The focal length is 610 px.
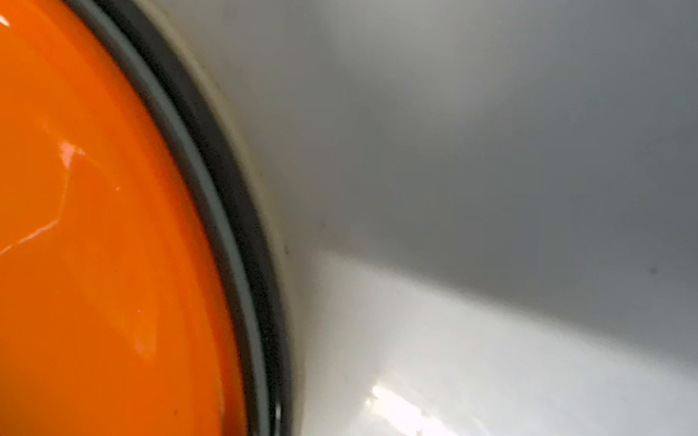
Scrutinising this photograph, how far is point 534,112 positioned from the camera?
95mm

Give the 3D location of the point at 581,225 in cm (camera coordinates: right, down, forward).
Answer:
(3.3, 0.0, 9.9)

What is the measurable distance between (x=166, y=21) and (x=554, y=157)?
71 mm

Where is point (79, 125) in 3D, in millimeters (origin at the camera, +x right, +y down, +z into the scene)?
(-48, -15, 101)

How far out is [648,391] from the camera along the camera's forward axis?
10.3 centimetres

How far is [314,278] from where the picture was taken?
0.398 feet

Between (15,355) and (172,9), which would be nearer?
(172,9)

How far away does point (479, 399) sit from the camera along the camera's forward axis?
4.55 inches

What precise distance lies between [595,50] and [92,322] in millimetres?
100

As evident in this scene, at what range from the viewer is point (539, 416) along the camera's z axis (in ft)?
0.367

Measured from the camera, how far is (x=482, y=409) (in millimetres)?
116

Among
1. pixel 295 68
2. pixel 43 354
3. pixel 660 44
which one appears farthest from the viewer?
pixel 43 354

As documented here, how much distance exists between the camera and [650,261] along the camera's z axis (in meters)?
0.097

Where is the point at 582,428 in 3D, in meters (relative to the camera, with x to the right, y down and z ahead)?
(0.035, 0.030, 0.109)

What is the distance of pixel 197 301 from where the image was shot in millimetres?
89

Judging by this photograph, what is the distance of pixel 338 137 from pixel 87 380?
0.236 ft

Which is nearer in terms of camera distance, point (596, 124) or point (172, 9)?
point (596, 124)

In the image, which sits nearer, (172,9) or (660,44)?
(660,44)

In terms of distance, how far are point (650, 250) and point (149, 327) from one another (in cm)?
8.2

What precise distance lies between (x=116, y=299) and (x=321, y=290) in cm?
4.0

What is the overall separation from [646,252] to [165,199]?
6.8 cm

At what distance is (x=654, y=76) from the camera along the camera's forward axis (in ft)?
0.289

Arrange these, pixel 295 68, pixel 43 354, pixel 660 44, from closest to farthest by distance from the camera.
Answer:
pixel 660 44 → pixel 295 68 → pixel 43 354
